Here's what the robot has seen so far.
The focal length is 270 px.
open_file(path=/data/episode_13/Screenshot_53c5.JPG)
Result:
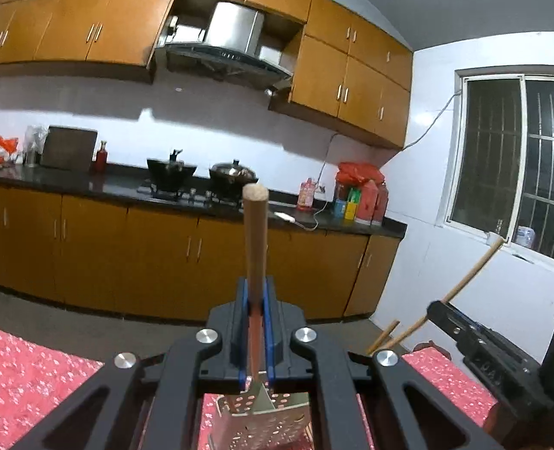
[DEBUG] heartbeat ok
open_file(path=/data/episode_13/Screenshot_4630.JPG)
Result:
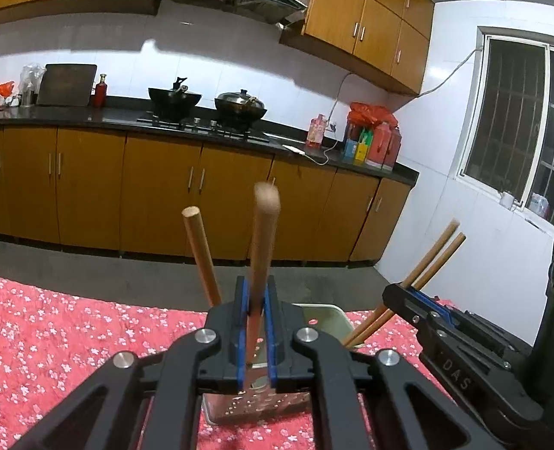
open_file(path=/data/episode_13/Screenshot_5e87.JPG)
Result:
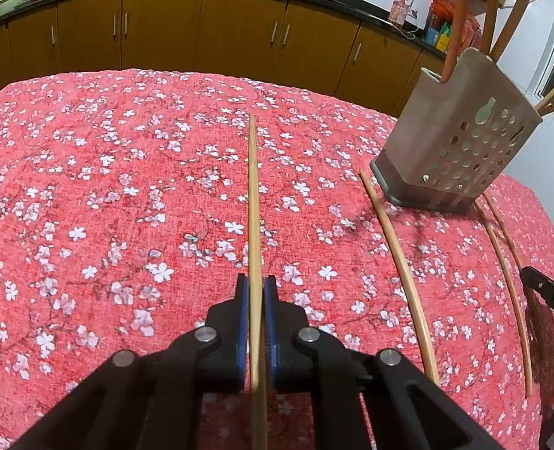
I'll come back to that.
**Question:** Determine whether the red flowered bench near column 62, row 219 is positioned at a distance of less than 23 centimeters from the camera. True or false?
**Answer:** True

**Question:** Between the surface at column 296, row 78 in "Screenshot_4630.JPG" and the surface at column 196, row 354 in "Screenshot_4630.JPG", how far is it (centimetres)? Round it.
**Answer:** 199 centimeters

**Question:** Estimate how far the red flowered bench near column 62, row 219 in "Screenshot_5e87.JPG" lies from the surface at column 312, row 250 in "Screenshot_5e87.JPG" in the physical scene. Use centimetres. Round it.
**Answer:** 15 centimeters

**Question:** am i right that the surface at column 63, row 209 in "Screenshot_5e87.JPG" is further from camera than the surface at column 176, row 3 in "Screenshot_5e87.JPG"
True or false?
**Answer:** False

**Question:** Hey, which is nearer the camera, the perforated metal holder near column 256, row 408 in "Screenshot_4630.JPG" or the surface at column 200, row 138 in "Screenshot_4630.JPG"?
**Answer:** The perforated metal holder near column 256, row 408 in "Screenshot_4630.JPG"

